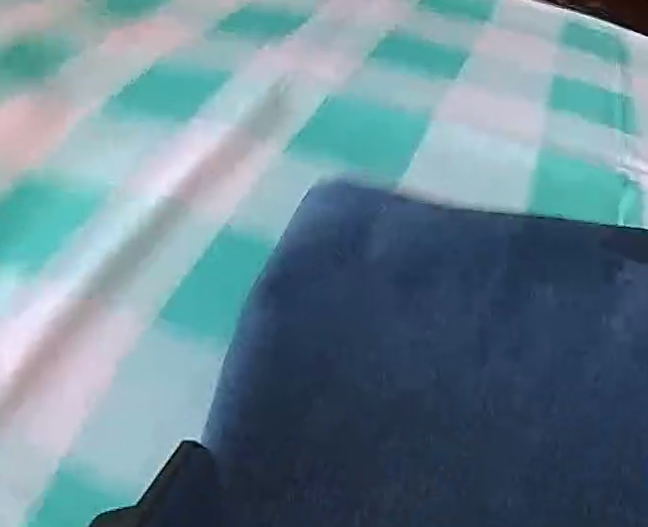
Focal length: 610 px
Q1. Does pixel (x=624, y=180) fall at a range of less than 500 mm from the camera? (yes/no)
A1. Yes

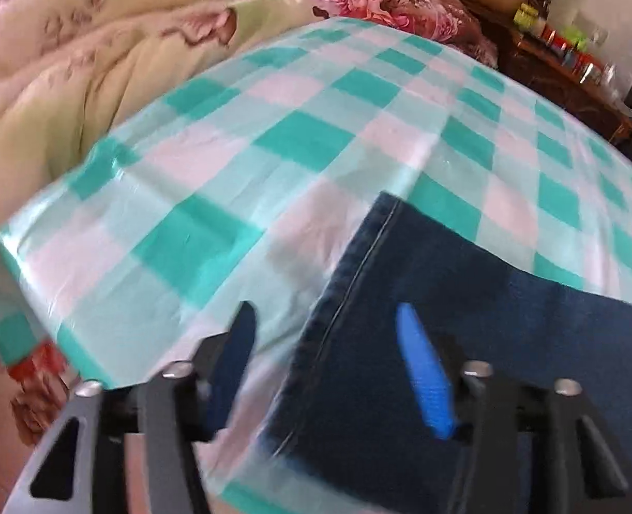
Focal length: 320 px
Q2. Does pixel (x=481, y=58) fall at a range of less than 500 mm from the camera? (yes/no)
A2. No

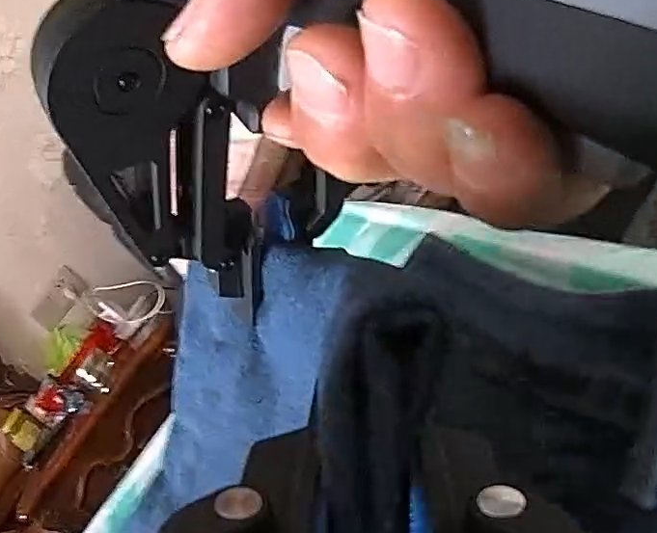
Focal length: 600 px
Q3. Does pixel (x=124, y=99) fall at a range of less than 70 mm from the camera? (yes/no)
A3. No

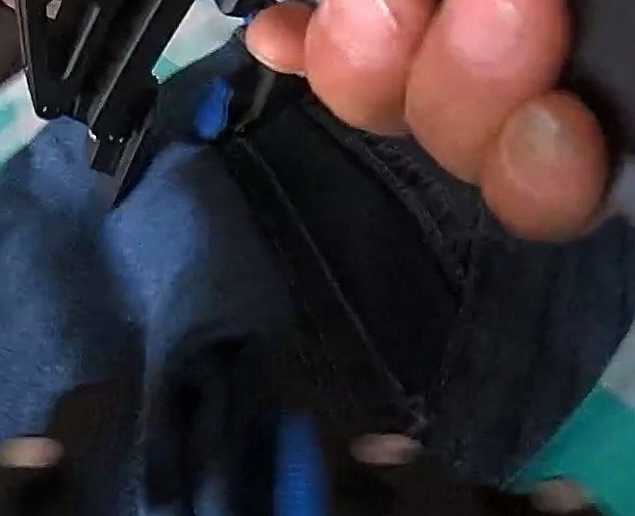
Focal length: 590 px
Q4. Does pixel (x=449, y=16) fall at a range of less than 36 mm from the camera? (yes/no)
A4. No

